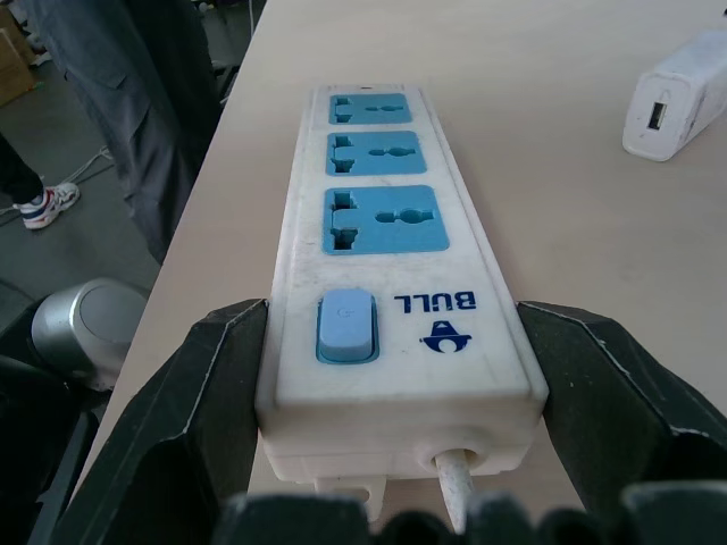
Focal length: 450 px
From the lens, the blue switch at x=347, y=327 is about 3.5 inches away.
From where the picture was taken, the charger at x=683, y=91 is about 6.9 inches away.
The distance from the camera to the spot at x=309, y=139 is 6.5 inches.
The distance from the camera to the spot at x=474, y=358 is 3.4 inches.
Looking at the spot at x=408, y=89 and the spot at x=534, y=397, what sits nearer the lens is the spot at x=534, y=397.
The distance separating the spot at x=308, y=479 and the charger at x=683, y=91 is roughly 7.8 inches.
